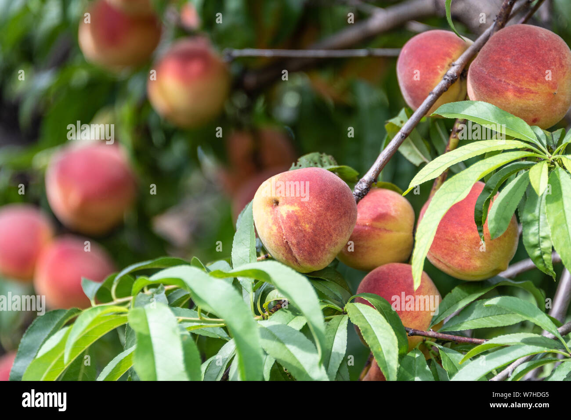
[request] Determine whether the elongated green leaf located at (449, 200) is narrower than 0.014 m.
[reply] No
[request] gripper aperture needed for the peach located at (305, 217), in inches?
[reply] 2.8 in
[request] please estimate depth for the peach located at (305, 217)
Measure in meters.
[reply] 0.555 m
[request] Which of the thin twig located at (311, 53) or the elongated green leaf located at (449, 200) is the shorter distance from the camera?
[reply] The elongated green leaf
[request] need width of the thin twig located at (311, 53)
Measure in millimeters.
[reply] 7 mm
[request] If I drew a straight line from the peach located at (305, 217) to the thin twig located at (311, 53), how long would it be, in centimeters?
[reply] 33.3 cm
